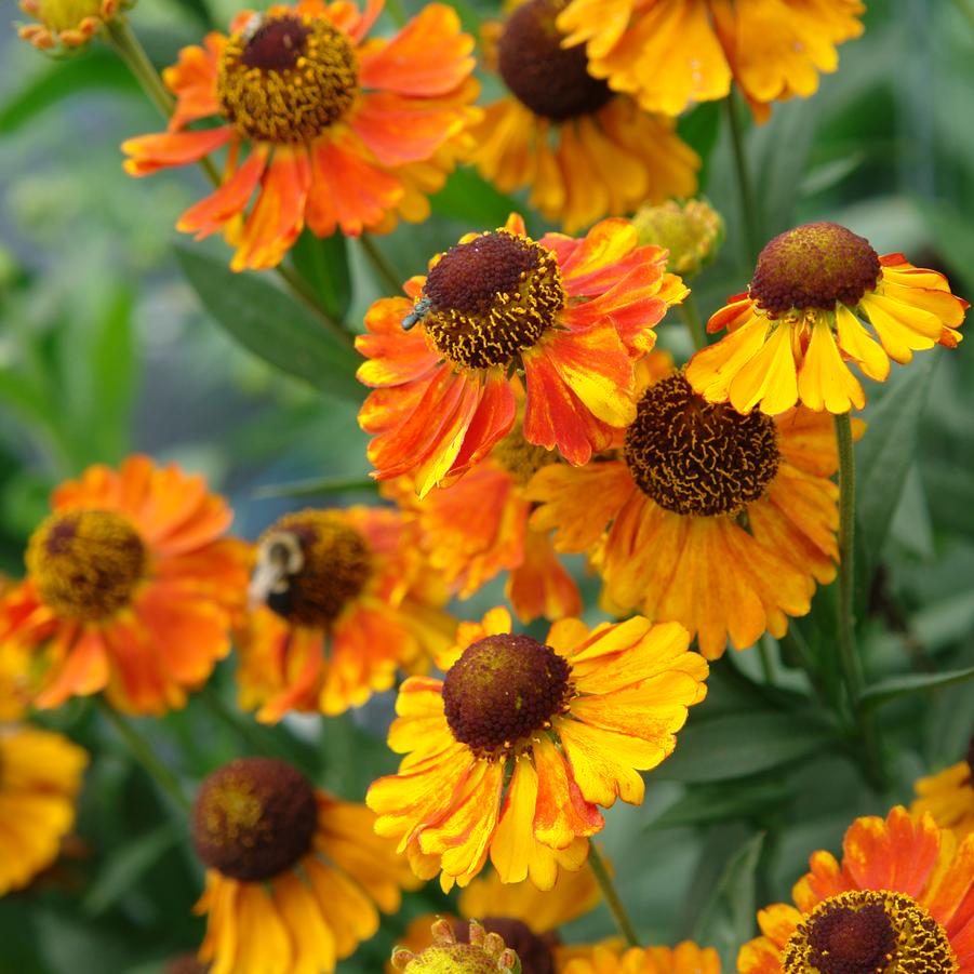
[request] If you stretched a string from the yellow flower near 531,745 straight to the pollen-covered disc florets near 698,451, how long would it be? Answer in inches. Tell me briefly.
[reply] Somewhere around 1.7 inches.
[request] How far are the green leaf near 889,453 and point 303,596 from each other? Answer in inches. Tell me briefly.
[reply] They're about 4.3 inches apart.
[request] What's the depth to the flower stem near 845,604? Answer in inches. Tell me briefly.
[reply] Roughly 12.0 inches.
